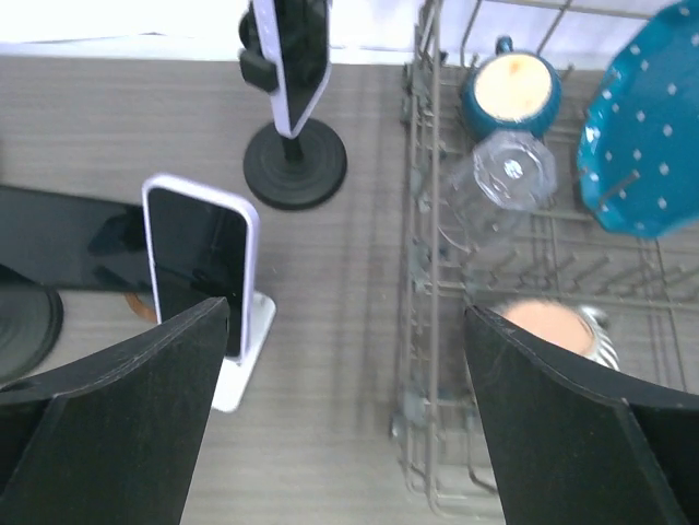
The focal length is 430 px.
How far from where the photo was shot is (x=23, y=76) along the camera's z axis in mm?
501

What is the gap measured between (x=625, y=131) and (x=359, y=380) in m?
0.344

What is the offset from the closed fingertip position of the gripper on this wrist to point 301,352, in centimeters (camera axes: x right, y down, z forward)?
(-4.4, 6.7, 25.4)

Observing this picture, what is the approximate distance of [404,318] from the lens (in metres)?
0.415

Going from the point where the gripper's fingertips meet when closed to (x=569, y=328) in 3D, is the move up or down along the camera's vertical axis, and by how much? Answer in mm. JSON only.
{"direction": "down", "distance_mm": 27}

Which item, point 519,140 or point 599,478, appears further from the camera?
point 519,140

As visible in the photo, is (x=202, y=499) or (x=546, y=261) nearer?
(x=202, y=499)

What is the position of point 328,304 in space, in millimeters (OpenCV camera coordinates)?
(-22, 42, 418)

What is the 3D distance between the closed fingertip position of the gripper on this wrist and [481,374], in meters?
0.050

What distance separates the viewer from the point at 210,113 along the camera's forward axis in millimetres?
486

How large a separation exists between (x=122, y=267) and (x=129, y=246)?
0.058ft

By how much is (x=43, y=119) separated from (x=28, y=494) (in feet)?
1.816

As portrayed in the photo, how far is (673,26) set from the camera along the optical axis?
1.173 ft

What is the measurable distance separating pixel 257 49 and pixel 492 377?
0.229m

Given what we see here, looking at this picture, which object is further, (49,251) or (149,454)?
(49,251)

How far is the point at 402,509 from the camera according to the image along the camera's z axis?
363mm

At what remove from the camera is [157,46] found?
1.727 feet

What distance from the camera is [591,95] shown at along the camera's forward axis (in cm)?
49.1

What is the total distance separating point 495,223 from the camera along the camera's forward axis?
34.6cm

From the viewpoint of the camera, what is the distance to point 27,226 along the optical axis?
0.296 m

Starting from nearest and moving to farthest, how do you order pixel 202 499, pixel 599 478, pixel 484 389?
pixel 599 478
pixel 484 389
pixel 202 499

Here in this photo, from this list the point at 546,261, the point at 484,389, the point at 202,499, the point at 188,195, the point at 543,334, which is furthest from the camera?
the point at 546,261

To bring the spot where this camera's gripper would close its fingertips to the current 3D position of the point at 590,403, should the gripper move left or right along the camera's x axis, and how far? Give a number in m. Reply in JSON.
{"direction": "right", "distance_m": 0.041}

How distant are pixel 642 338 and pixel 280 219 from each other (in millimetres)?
377

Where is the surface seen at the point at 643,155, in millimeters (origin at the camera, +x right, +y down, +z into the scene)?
(262, -95, 378)

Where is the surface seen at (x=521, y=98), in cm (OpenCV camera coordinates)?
(14.4, -13.7, 35.9)

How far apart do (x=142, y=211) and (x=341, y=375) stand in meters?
0.224
